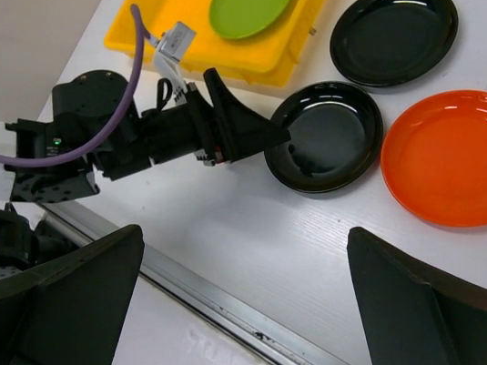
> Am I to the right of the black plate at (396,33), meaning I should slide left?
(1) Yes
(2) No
2
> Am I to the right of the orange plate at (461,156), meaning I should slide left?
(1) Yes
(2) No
2
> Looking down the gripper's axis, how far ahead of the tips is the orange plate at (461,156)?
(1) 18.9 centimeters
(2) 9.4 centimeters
1
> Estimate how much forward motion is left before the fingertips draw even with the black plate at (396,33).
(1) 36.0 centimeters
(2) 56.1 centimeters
1
